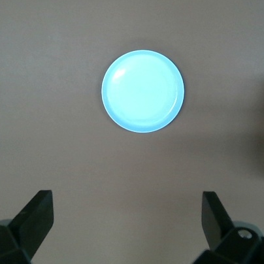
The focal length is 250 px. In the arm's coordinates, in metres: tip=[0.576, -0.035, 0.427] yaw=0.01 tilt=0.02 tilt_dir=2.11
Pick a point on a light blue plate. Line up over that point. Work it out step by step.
Light blue plate: pixel (142, 91)
Going straight down, the gripper lands at: (140, 123)
Offset right in the image ~ 0.005 m
Offset up in the image ~ 0.075 m
Image right, in the arm's axes = (cos(yaw), sin(yaw)) = (cos(0.01), sin(0.01)) = (1.000, 0.010)
Image up, in the arm's axes = (-sin(yaw), cos(yaw)) = (-0.010, 1.000)
Move = offset right * image right + offset up * image up = 0.005 * (1.000, 0.010) + 0.075 * (-0.010, 1.000) = (0.004, 0.075) m
Goal = tip + move = (0.576, -0.035) + (0.004, 0.075) = (0.580, 0.040) m
Length of the move = sqrt(0.004**2 + 0.075**2) = 0.075 m
Already lined up (within 0.02 m)? 0.075 >= 0.02, so no
